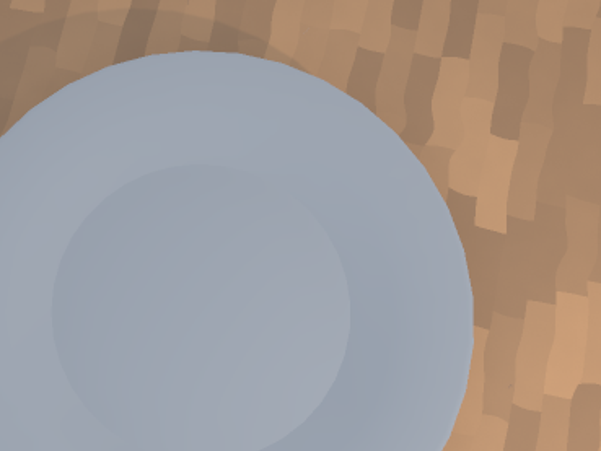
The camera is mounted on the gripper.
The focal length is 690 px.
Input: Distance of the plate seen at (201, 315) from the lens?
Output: 353mm
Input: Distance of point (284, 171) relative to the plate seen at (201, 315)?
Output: 89mm
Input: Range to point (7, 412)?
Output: 315mm
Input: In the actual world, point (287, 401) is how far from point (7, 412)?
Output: 140mm
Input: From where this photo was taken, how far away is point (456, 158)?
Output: 403mm
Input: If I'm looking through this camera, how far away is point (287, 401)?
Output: 351mm
